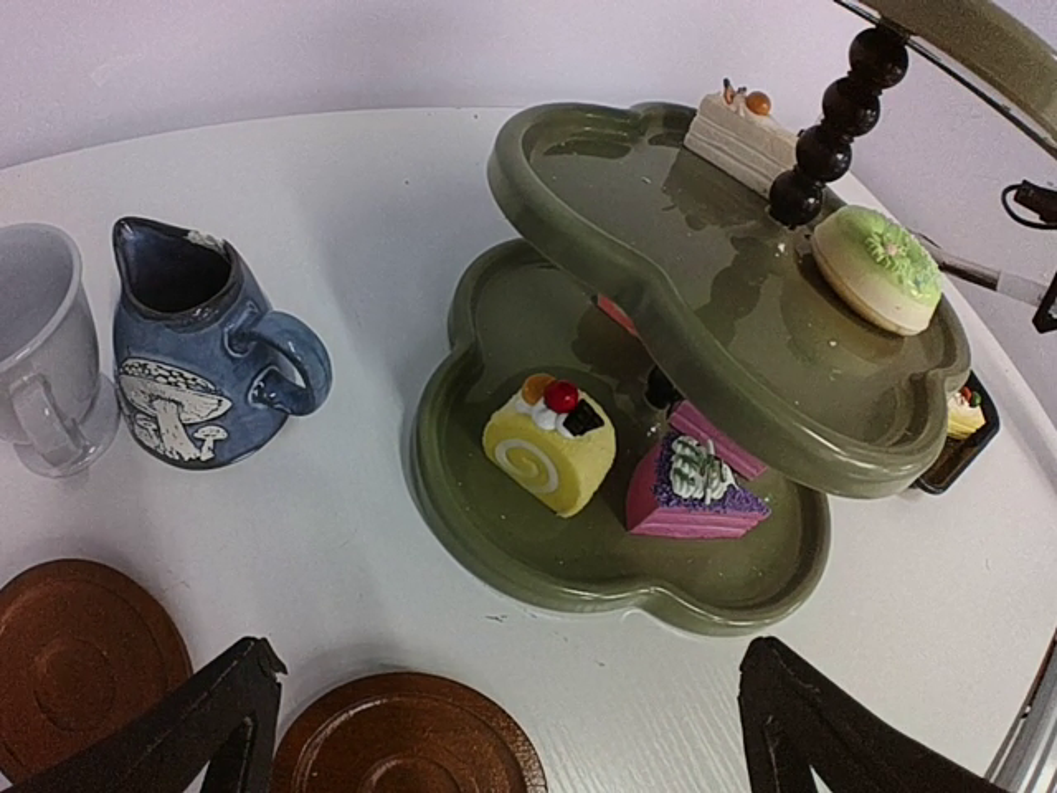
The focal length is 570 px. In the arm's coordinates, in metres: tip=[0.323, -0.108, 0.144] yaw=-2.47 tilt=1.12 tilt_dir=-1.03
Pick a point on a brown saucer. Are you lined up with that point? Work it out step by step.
Brown saucer: pixel (405, 731)
Where the gripper would land if it went straight down: (424, 721)
Offset right in the image: about -0.007 m
Offset up in the image: about -0.004 m
Image right, in the arm's axes = (cos(yaw), sin(yaw)) = (cos(-2.47), sin(-2.47)) = (-0.783, -0.622)
Image up, in the arm's axes = (-sin(yaw), cos(yaw)) = (0.622, -0.783)
Move = offset right * image right + offset up * image up = -0.007 * (-0.783, -0.622) + (-0.004) * (0.622, -0.783) = (0.003, 0.007) m
New position = tip + move = (0.323, -0.108) + (0.003, 0.007) = (0.326, -0.101) m
Distance to move = sqrt(0.003^2 + 0.007^2) = 0.008 m
Lined up (within 0.02 m)? 0.008 < 0.02, so yes
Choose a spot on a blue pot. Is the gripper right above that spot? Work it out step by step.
Blue pot: pixel (210, 364)
Where the gripper would land if it went straight down: (424, 721)
Offset right in the image: about -0.105 m
Offset up in the image: about 0.117 m
Image right, in the arm's axes = (cos(yaw), sin(yaw)) = (cos(-2.47), sin(-2.47)) = (-0.783, -0.622)
Image up, in the arm's axes = (-sin(yaw), cos(yaw)) = (0.622, -0.783)
Move = offset right * image right + offset up * image up = -0.105 * (-0.783, -0.622) + 0.117 * (0.622, -0.783) = (0.155, -0.026) m
New position = tip + move = (0.323, -0.108) + (0.155, -0.026) = (0.478, -0.134) m
Distance to move = sqrt(0.155^2 + (-0.026)^2) = 0.157 m
Lined up (within 0.02 m)? 0.157 >= 0.02, so no
